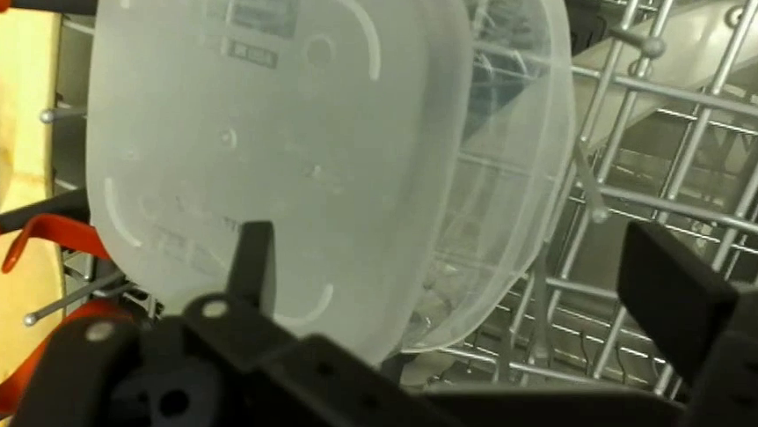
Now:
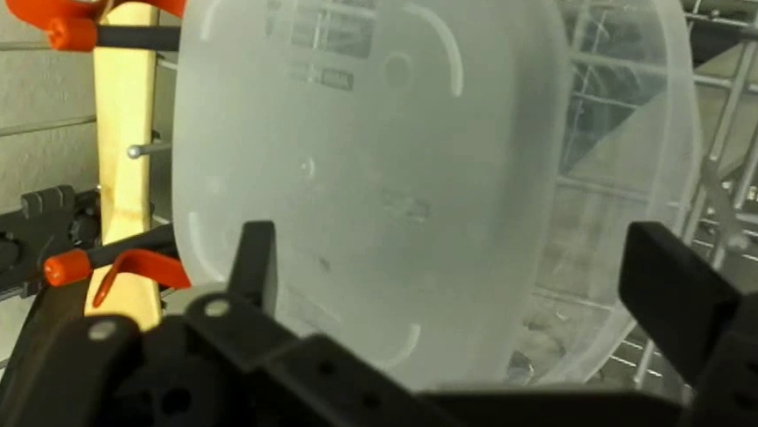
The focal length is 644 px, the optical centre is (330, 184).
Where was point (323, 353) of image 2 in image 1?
on the gripper
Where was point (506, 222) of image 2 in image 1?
[412, 192]
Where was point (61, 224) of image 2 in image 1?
out of view
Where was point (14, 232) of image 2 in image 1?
out of view
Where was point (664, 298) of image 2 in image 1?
on the gripper
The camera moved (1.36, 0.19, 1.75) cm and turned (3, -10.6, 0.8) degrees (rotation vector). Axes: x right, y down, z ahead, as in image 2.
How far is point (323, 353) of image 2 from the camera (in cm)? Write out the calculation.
Same point in image 1: it moves with the camera, so can't triangulate
Depth by eye: about 9.6 cm
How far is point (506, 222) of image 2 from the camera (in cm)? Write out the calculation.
Same point in image 1: (412, 192)
Lens distortion: small
With the camera's turn undone = (412, 192) rotated by (-3, 10.6, -0.8) degrees = (538, 225)
Parallax in x = 538 - 506 = 32 px
Pixels from centre = 538 - 330 = 208 px
Depth = (focal length * move right - pixels from centre * move ahead) / parallax = (644 * 1.36 - 208 * 1.75) / 32 = (875.84 - 364) / 32 = 511.84 / 32 = 16.0 cm
